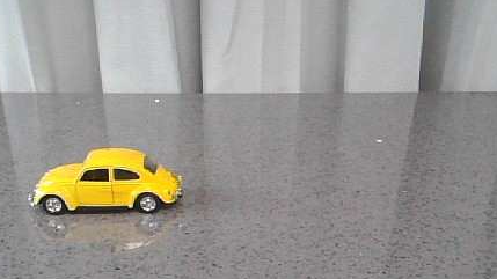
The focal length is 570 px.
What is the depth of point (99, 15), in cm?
70.5
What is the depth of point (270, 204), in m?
0.44
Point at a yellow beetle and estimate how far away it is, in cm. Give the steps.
Location: (117, 177)
Edges: (39, 181), (181, 179)
Apparent size = sqrt((181 - 39)**2 + (181 - 179)**2) = 142 px
Real size ~ 10.4 cm
Depth = focal length * real size / apparent size = 570 * 10.4 / 142 = 41.7 cm
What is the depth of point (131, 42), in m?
0.72
